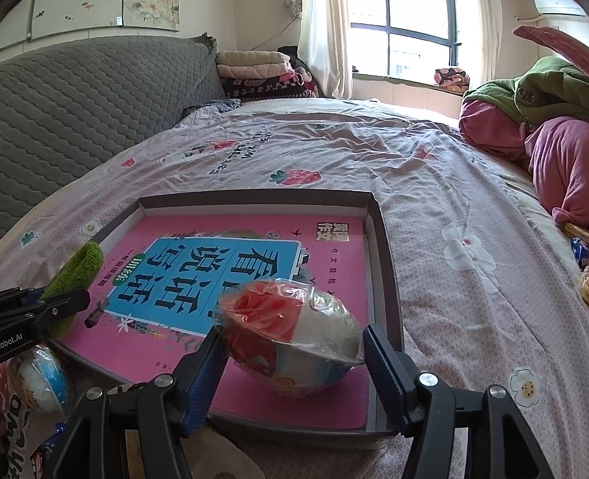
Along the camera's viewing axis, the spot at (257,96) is 1.633 m out.
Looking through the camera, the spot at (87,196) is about 0.398 m away.
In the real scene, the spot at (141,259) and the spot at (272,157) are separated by 0.297 m, point to point.
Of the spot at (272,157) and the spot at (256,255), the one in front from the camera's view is the spot at (256,255).
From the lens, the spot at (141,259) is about 0.235 m away.
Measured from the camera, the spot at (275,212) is 0.281 m away.
